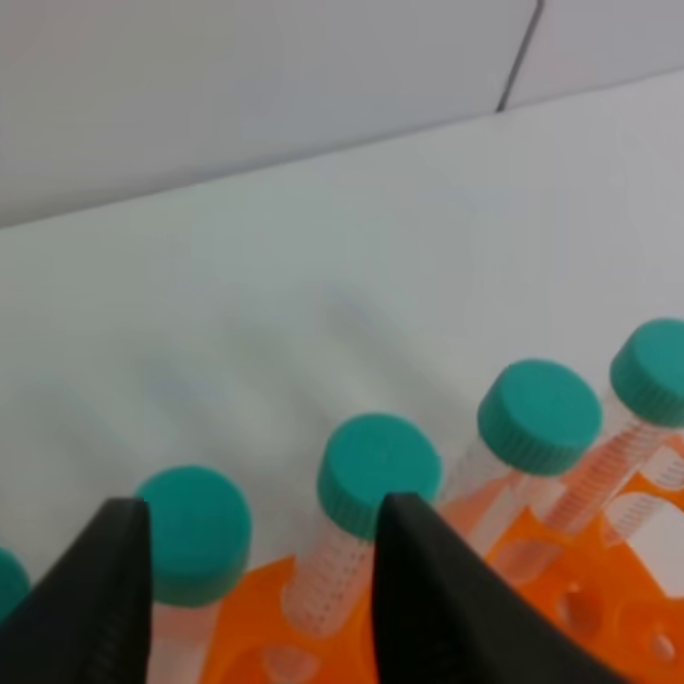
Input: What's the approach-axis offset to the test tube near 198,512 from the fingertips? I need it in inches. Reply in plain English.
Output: The remaining forward travel before the fingers are even with the test tube near 198,512 is 1.6 inches.
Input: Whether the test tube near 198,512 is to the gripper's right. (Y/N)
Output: N.
